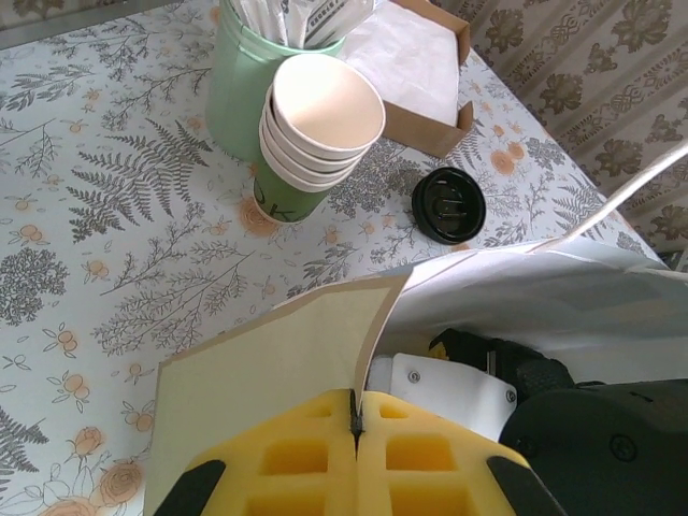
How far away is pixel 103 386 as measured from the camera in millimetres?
327

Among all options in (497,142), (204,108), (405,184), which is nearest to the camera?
(204,108)

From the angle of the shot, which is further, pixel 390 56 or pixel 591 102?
pixel 591 102

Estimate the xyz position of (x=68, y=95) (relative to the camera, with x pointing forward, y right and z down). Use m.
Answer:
(0.400, -0.270, -0.158)

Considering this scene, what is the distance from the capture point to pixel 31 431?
0.30 m

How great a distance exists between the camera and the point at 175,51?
463 millimetres

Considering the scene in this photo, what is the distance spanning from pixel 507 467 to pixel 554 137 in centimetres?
79.4

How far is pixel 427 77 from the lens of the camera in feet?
1.77

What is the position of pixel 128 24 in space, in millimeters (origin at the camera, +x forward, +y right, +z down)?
(454, -240, -257)

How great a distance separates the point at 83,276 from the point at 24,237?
5.7cm

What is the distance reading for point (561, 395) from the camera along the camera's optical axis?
0.381 ft

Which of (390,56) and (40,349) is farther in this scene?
(390,56)

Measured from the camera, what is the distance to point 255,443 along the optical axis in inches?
2.71

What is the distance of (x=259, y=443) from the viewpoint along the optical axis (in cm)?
6.9

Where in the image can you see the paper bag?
(270, 356)

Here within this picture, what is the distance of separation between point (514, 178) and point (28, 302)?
1.895 feet

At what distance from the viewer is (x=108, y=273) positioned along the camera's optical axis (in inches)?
14.07

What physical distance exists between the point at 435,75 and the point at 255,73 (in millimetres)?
300
